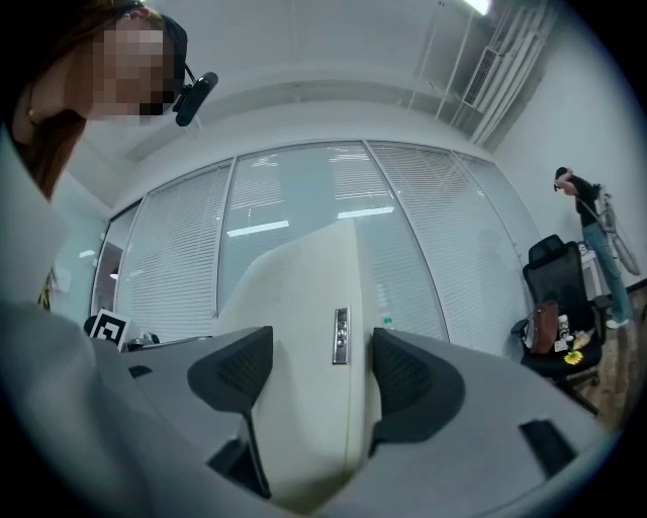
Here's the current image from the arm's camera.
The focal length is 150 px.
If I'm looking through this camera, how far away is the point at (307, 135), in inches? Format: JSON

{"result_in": 43.6}

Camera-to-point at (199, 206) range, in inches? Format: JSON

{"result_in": 33.8}

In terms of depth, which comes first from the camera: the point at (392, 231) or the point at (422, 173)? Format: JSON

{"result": "point at (392, 231)"}

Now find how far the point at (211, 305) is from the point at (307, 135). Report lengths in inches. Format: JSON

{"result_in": 56.2}

